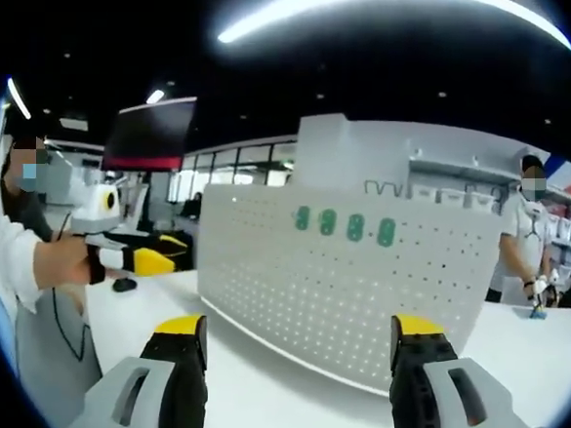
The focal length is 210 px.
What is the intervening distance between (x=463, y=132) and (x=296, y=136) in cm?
285.5

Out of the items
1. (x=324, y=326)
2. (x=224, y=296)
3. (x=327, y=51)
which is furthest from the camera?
(x=327, y=51)

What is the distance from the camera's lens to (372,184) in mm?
2583

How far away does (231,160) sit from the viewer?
481.3cm

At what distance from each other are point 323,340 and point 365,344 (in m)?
0.085

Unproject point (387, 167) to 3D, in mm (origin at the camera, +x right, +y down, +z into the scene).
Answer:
(1339, -637, 2472)

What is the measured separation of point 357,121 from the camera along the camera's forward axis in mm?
2728

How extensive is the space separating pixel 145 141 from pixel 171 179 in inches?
179.85

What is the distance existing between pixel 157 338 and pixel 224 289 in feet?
1.591

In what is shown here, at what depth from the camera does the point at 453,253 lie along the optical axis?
225mm

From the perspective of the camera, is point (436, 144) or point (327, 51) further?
point (436, 144)

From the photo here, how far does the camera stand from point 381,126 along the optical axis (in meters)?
2.527

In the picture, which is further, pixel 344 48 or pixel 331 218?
pixel 344 48

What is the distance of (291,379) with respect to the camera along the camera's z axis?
12.20 inches

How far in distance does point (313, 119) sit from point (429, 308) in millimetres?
3210

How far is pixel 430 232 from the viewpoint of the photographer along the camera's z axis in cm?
24.9

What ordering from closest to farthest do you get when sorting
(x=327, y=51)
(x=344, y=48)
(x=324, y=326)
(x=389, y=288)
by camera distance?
(x=389, y=288) → (x=324, y=326) → (x=344, y=48) → (x=327, y=51)

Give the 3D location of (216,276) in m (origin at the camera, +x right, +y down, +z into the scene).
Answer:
(-0.199, 0.175, 0.547)

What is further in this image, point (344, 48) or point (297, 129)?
point (297, 129)

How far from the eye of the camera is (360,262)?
31.4cm

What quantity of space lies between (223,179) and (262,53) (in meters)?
3.528

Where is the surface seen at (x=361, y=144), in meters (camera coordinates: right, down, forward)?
(1.064, -0.993, 2.680)

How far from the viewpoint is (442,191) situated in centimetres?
160.4
